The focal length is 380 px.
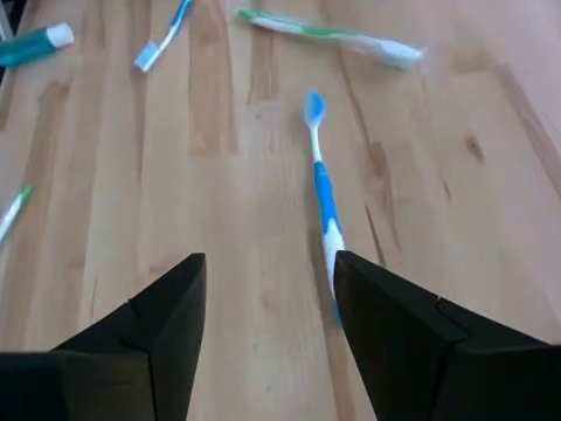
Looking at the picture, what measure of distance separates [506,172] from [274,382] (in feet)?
0.69

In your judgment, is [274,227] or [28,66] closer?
[274,227]

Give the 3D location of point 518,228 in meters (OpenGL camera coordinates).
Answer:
(0.151, -0.012, -0.259)

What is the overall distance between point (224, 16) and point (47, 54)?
0.21 metres

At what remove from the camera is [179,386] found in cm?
7.5

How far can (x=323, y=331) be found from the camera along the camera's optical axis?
0.25 meters

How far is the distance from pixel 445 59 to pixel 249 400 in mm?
302

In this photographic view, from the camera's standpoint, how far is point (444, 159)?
0.29m

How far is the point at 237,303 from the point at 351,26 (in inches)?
10.71

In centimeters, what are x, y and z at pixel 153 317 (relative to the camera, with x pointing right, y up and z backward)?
(-2.3, -1.9, -6.6)

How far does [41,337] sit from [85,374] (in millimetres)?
292

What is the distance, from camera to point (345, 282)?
101 millimetres

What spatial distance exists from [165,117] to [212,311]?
18.8cm

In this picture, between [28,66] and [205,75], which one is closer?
[205,75]

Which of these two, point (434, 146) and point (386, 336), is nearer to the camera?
point (386, 336)

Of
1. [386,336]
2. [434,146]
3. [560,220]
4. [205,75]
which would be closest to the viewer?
[386,336]

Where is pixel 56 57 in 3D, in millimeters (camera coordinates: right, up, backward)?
(-258, 176, -411)

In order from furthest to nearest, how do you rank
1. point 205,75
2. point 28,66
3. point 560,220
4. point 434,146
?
point 28,66
point 205,75
point 434,146
point 560,220

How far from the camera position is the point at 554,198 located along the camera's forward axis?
0.868 feet

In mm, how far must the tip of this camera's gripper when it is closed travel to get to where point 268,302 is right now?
155

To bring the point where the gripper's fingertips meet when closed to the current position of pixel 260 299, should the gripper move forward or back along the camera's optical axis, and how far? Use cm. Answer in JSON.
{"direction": "forward", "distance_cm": 15.0}

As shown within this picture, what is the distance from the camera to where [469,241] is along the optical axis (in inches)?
10.20

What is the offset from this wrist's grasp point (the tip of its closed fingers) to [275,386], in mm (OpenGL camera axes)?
(-3, -90, -125)

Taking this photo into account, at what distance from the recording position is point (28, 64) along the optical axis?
0.41 metres

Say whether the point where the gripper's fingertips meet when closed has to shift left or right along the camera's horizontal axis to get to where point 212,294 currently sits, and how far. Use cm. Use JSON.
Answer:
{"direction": "left", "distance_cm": 4.8}

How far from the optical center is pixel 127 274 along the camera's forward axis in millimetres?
281

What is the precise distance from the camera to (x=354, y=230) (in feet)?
0.89
